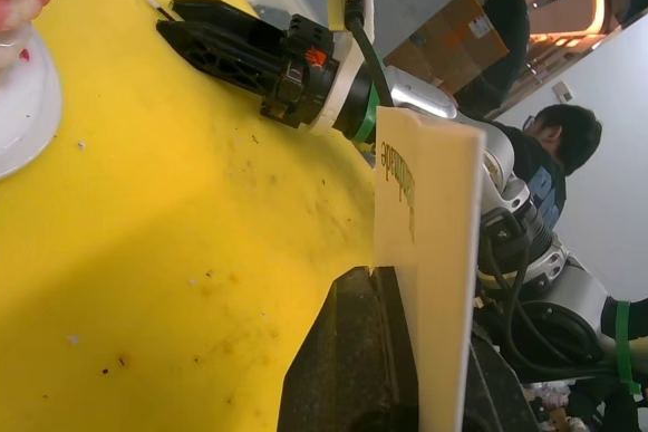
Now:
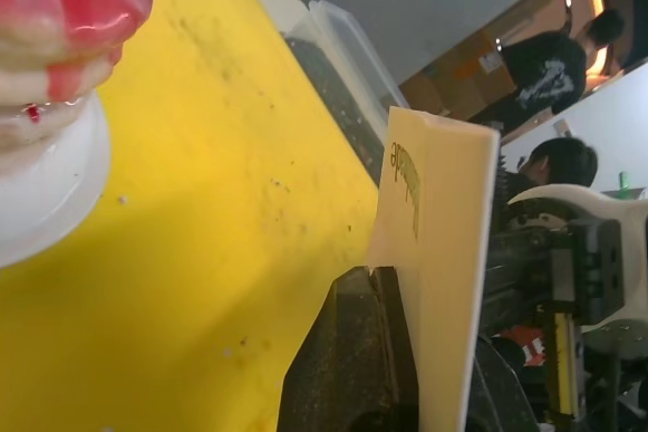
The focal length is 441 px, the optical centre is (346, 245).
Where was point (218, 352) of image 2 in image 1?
[180, 278]
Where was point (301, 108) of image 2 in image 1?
hidden
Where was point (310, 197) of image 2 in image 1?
[279, 150]
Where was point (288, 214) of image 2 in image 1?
[255, 165]
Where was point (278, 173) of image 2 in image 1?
[244, 127]
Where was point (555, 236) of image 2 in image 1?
moved
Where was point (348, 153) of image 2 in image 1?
hidden
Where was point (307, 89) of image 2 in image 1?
hidden
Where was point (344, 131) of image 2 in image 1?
hidden
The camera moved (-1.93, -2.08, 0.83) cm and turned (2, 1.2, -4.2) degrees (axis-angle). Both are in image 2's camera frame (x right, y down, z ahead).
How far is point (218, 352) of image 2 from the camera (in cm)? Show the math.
In image 1: (180, 278)
Lens distortion: small
Corrected for the turn = (180, 278) rotated by (-2, -1.2, 4.2) degrees = (166, 281)
Shift in y = 281 - 352 = -71 px
Pixels from centre = 281 - 245 = 36 px
Depth = (focal length * move down - pixels from centre * move ahead) / shift = (441 * (-2.08) - 36 * 0.83) / (-71) = (-917.28 - 29.88) / (-71) = -947.16 / (-71) = 13.3 cm
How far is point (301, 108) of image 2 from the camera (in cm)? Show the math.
In image 1: hidden, so can't triangulate
Estimated depth ~ 28.8 cm
